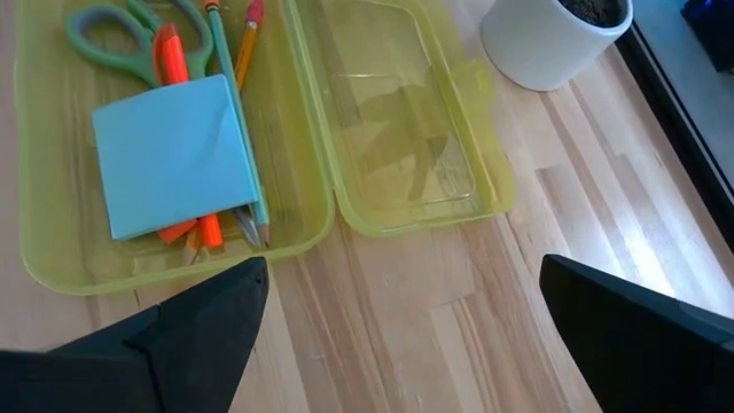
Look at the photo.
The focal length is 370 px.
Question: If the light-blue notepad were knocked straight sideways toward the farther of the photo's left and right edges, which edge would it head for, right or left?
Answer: Right.

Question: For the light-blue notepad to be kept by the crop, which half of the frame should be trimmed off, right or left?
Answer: Right.

